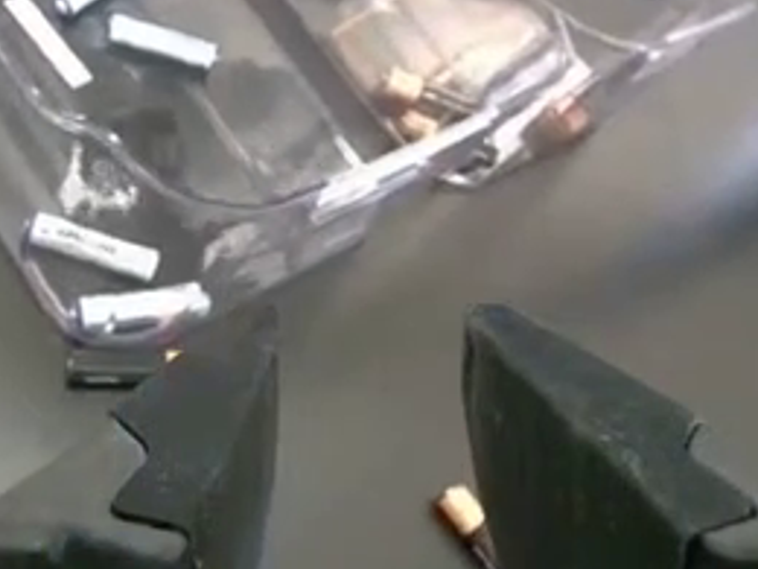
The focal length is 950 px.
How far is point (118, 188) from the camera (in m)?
0.34
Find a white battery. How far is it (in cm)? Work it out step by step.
Pixel: (51, 234)
Opposite edges: (26, 226), (157, 266)
Apparent size = √((157 - 26)² + (266 - 226)²) = 137 px
Actual size ≈ 4.5 cm
Depth = focal length × actual size / apparent size = 950 × 4.5 / 137 = 31.2 cm
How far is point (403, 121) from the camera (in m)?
0.41
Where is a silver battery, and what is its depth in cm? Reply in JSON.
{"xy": [135, 33], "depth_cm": 37.4}
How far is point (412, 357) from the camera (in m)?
0.34
